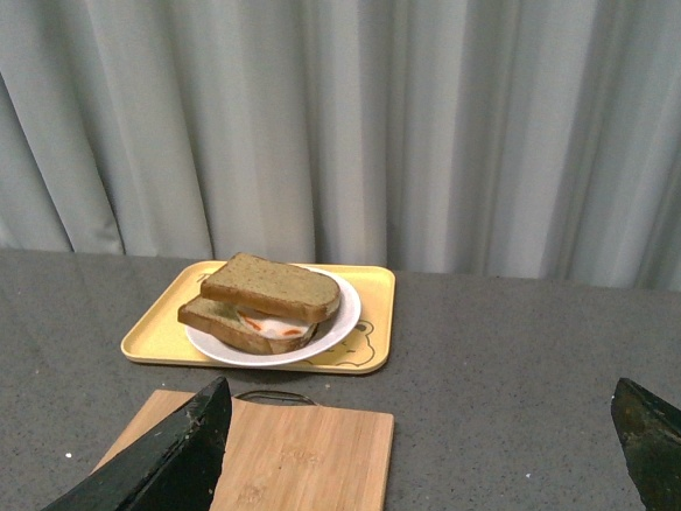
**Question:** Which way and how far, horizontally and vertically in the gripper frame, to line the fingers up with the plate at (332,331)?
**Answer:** 5.6 cm to the left, then 24.3 cm down.

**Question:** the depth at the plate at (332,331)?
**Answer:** Approximately 53.4 cm.

